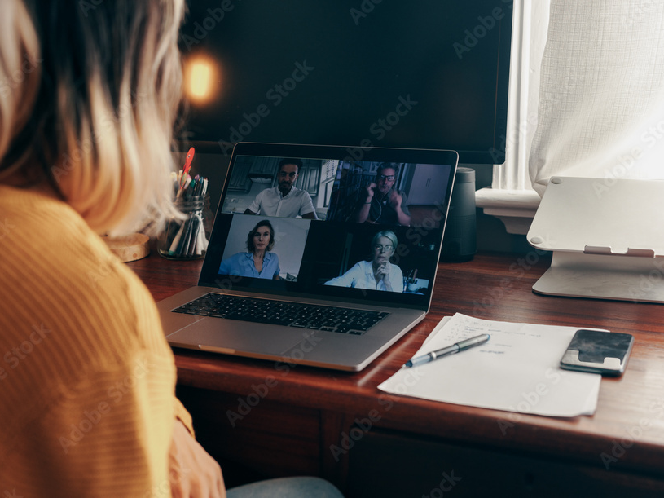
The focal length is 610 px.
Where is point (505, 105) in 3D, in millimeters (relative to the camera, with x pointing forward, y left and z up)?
(984, -278, 230)

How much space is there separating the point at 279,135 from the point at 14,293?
0.76 metres

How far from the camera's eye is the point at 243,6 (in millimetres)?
1104

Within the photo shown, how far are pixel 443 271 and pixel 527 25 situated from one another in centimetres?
49

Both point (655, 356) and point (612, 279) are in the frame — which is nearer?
point (655, 356)

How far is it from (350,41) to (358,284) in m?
0.43

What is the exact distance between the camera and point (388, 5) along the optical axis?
39.9 inches

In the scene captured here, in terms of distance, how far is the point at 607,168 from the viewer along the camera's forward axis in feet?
3.53

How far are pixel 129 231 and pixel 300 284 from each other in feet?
1.10

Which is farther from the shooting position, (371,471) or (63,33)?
(371,471)

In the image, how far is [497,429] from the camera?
1.79 ft

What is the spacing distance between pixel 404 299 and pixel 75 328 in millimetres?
538

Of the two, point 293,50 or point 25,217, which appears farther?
point 293,50

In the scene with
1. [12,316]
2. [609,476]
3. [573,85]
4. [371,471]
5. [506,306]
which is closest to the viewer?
[12,316]

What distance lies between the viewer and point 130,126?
52cm

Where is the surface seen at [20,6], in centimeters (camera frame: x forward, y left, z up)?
(46, 24, 19)

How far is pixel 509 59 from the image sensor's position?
3.15 feet

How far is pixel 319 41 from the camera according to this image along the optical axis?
3.49 feet

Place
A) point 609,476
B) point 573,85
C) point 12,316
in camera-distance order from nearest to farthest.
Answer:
point 12,316
point 609,476
point 573,85

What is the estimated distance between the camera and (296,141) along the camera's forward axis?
44.5 inches

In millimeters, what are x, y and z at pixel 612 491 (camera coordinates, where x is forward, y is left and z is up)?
(589, -267, -231)

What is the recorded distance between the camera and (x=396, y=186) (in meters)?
0.96

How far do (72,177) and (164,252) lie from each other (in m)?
0.70
